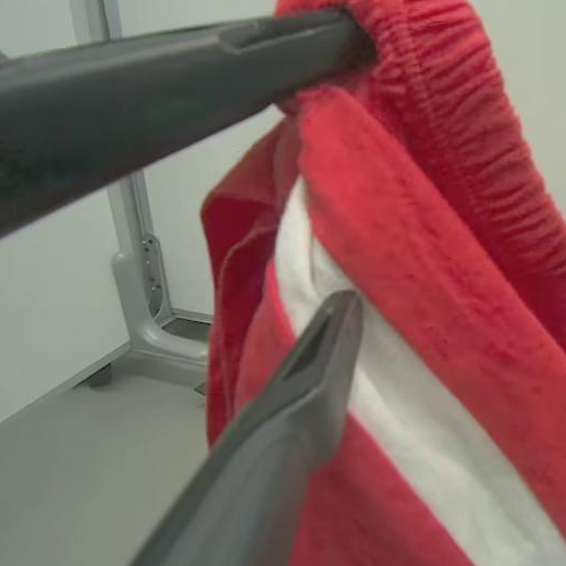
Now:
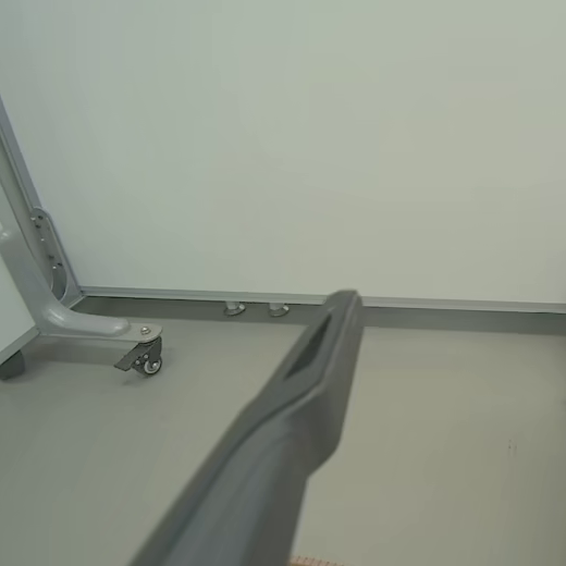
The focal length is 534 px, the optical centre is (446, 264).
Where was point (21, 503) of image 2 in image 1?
[94, 510]
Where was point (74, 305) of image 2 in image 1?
[164, 325]
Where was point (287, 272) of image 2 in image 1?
hidden
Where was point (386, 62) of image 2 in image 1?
hidden
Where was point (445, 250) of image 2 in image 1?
hidden
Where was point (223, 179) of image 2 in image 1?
hidden
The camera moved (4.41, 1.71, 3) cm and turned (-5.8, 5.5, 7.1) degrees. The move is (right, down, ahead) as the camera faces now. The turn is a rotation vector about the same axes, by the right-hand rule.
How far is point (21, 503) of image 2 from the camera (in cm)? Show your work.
Match in image 1: (94, 510)
Lens distortion: too large to triangulate
Depth by eye ≈ 68.0 cm
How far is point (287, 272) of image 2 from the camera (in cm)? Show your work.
Match in image 1: hidden, so can't triangulate
Depth by eye ≈ 93.5 cm
